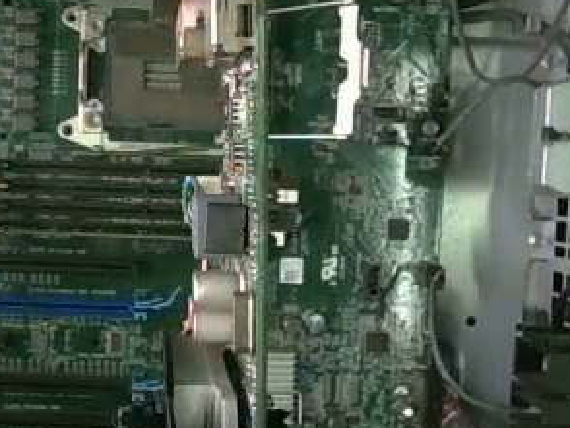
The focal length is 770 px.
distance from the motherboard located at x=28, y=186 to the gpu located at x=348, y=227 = 16 centimetres
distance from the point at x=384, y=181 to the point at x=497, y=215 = 7 centimetres
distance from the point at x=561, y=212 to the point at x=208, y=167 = 18 centimetres
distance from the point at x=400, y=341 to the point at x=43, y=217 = 19 centimetres
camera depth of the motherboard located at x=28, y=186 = 37 centimetres
